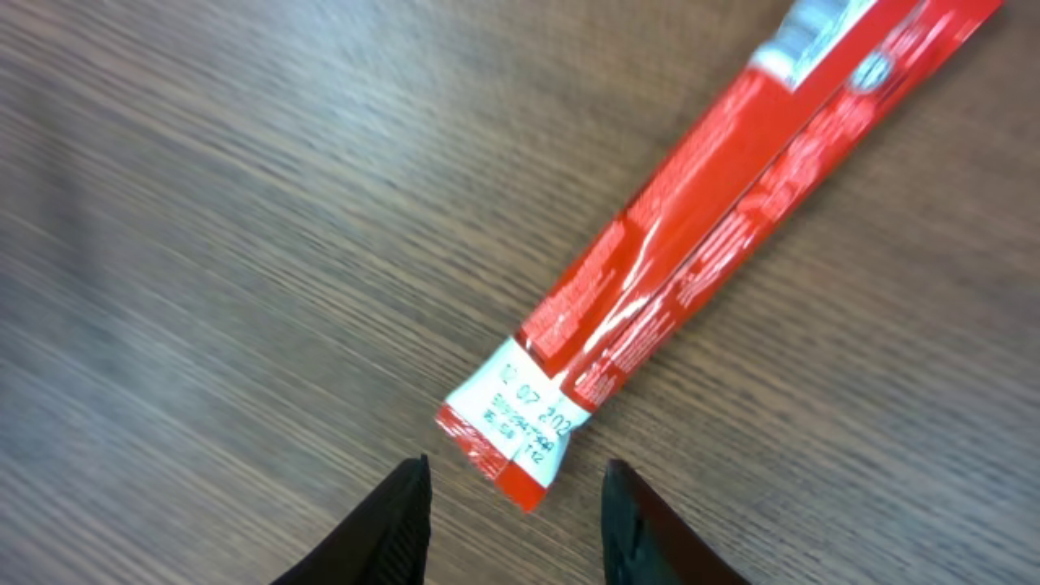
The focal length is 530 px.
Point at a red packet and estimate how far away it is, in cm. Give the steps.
Location: (853, 49)
Endpoints: (663, 165), (753, 248)
Span in the image = √((753 − 663)² + (248 − 165)²) = 122 px
True span ≈ 2.6 cm
Depth = focal length × true span / span in the image = 530 × 2.6 / 122 = 11.3 cm
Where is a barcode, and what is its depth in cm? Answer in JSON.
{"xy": [810, 33], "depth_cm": 11.2}
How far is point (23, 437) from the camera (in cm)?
17.4
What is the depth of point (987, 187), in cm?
11.7
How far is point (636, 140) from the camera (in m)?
0.130
